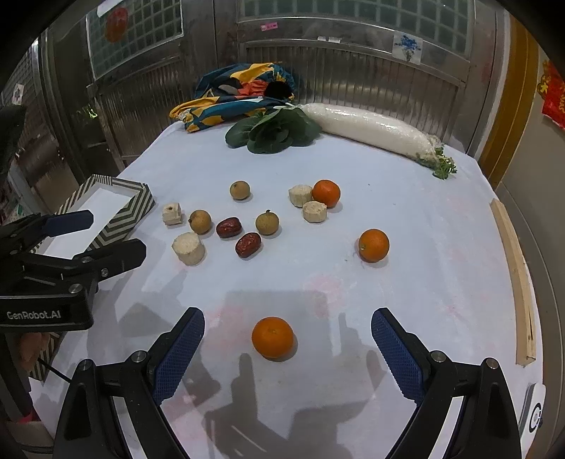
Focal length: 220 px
Q: Can you tell whether the small orange located at (271, 337) is broader than 2 cm?
A: Yes
Q: Which is nearer to us in this shot, the white cloth or the large orange located at (326, 191)?
A: The white cloth
Q: With the gripper opened to 2 cm, will the large orange located at (326, 191) fit between the fingers?
A: No
Q: I need the actual distance from the small orange located at (271, 337) to the white cloth located at (332, 402), not the on-screen one.
A: 7.3 cm
